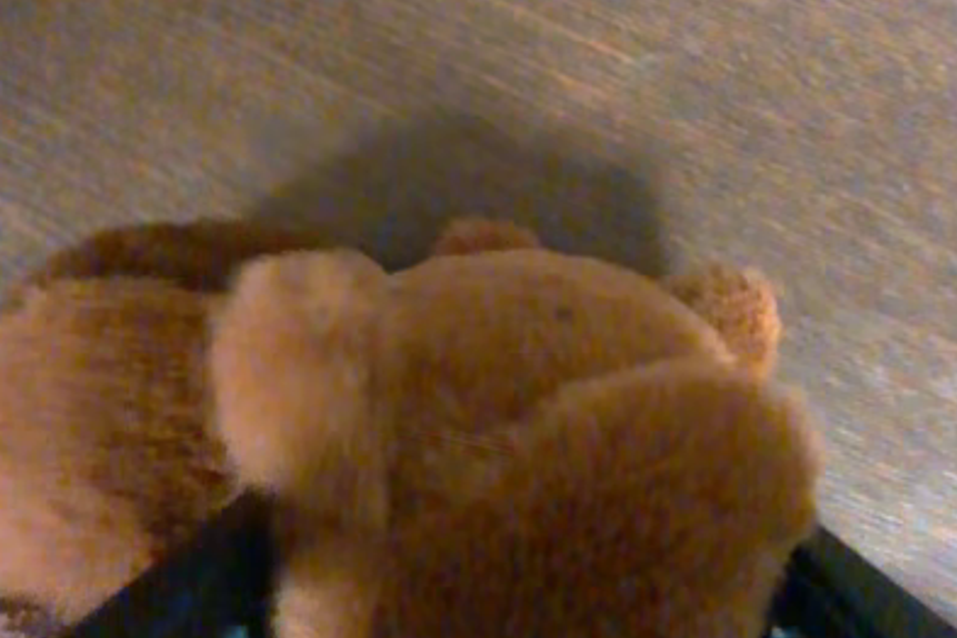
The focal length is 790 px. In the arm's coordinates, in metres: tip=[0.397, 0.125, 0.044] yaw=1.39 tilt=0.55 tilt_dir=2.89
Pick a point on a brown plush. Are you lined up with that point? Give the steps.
Brown plush: pixel (505, 420)
Spot straight below the gripper: (509, 527)
Gap right in the picture ≈ -0.001 m
Gap up in the picture ≈ 0.015 m
Picture right, in the arm's axes = (cos(yaw), sin(yaw)) = (cos(1.39), sin(1.39)) = (0.180, 0.984)
Picture up, in the arm's axes = (-sin(yaw), cos(yaw)) = (-0.984, 0.180)
Move = gap right · picture right + gap up · picture up = -0.001 · (0.180, 0.984) + 0.015 · (-0.984, 0.180) = (-0.015, 0.002) m
Target = tip + move = (0.397, 0.125) + (-0.015, 0.002) = (0.382, 0.127) m
Distance to move = √((-0.015)² + 0.002²) = 0.015 m
Lined up (within 0.02 m)? 0.015 < 0.02, so yes
